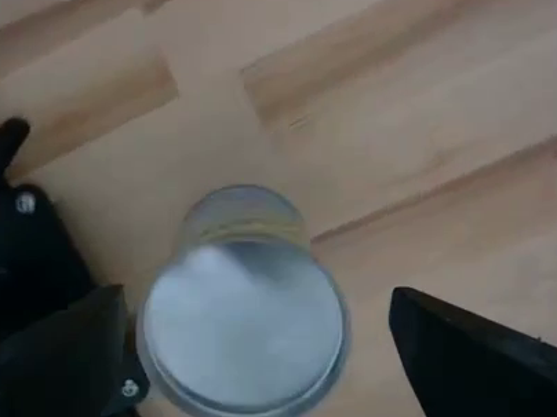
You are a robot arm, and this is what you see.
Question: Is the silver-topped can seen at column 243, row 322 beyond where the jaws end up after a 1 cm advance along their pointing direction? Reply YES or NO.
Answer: YES

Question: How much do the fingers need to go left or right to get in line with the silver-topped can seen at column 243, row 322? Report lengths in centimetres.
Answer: 0.5 cm to the left

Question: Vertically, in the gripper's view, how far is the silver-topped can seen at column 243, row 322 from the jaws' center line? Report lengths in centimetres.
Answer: 1.9 cm down

